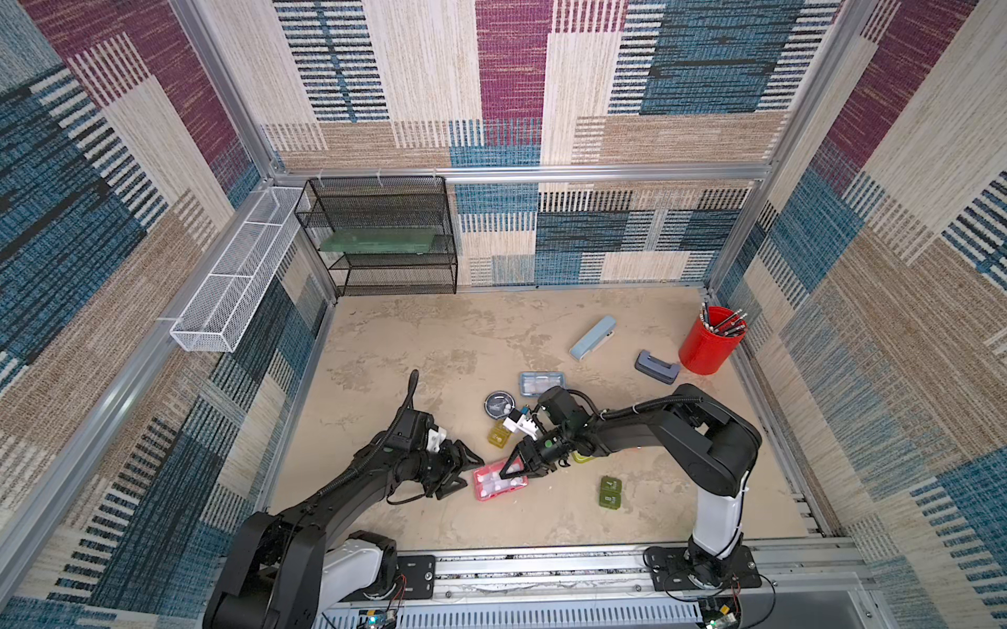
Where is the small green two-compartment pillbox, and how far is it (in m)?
(609, 497), 0.819 m
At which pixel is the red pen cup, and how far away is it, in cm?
(716, 336), 91.7 cm
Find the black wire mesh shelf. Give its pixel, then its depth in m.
(376, 231), 1.087 m
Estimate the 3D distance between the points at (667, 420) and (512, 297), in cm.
74.5
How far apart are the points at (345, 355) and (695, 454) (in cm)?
91.7
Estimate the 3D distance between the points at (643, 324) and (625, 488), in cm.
47.8
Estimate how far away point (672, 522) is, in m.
0.812
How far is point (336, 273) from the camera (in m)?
1.205
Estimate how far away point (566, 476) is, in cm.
87.1
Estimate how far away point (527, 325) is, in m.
1.146
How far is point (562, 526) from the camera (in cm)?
80.9
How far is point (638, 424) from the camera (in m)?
0.595
